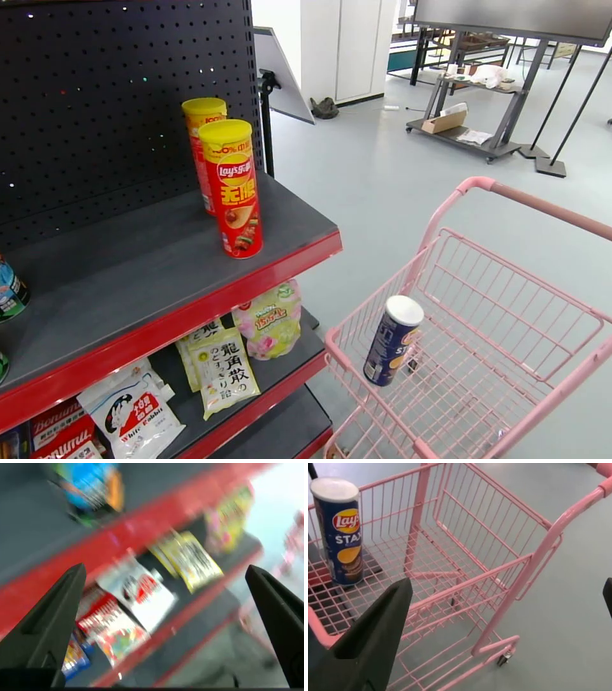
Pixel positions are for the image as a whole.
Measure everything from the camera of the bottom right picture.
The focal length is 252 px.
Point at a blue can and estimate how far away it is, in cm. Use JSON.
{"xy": [335, 530], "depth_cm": 42.6}
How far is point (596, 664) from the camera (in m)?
1.20
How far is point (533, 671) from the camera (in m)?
1.12
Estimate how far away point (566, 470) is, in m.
2.41
